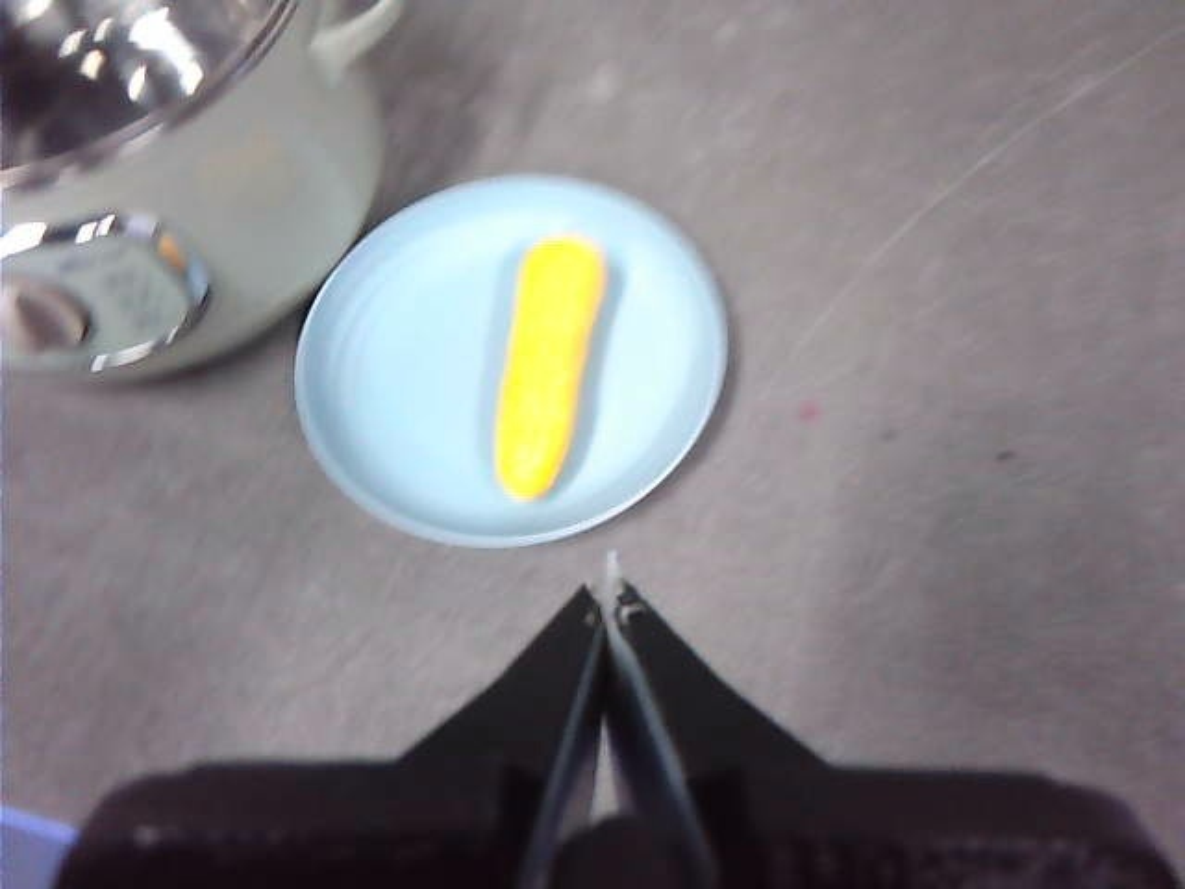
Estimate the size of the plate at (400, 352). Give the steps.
Actual span ≈ 20.1 cm
Opposite edges: (297, 361), (724, 361)
Apparent span = 724 - 297 = 427 px
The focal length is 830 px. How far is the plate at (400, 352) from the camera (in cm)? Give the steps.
Distance from the camera = focal length * actual span / apparent span = 830 * 20.1 / 427 = 39.1 cm
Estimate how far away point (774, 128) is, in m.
0.488
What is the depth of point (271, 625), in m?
0.360
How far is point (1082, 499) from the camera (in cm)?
37.7
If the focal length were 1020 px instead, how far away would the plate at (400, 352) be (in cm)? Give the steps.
Distance from the camera = focal length * actual span / apparent span = 1020 * 20.1 / 427 = 48.0 cm
